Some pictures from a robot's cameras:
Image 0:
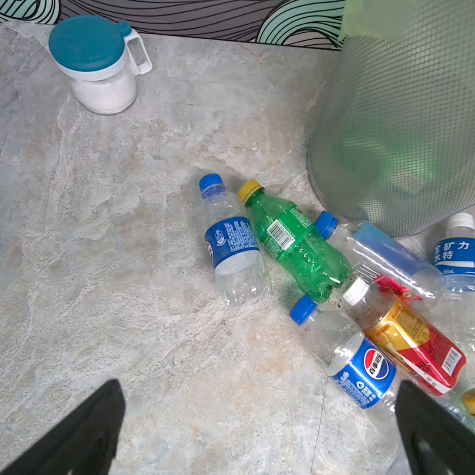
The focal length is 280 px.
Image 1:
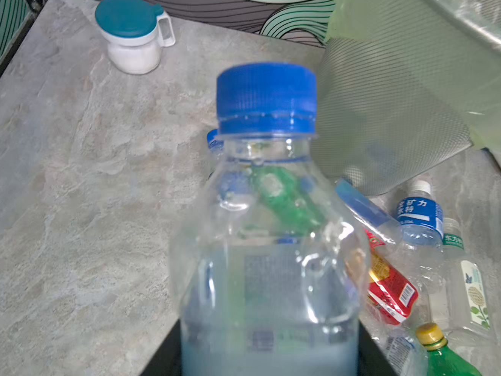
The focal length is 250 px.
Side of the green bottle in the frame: right.
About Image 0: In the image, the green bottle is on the right.
